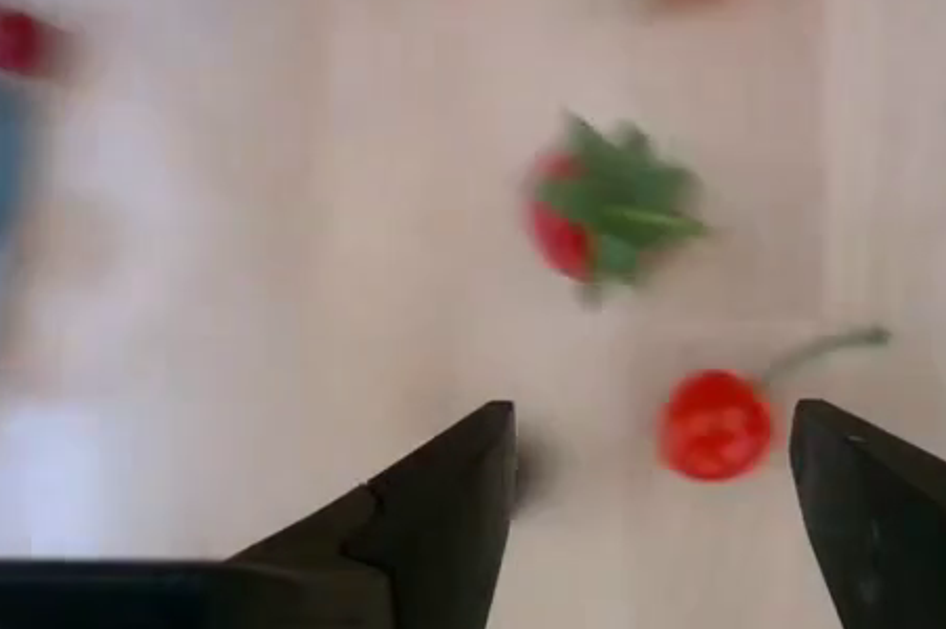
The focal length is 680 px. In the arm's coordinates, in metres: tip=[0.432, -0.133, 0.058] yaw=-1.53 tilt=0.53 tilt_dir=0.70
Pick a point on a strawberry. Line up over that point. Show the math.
Strawberry: at (607, 193)
Going straight down, the gripper lands at: (683, 416)
Offset right in the picture: about -0.015 m
Offset up in the picture: about 0.049 m
Picture right, in the arm's axes = (cos(yaw), sin(yaw)) = (cos(-1.53), sin(-1.53)) = (0.041, -0.999)
Picture up, in the arm's axes = (-sin(yaw), cos(yaw)) = (0.999, 0.041)
Move = offset right * picture right + offset up * picture up = -0.015 * (0.041, -0.999) + 0.049 * (0.999, 0.041) = (0.048, 0.017) m
Target = tip + move = (0.432, -0.133) + (0.048, 0.017) = (0.480, -0.116) m
Length of the move = sqrt(0.048^2 + 0.017^2) = 0.051 m
Lined up already (within 0.02 m)? 0.051 >= 0.02, so no
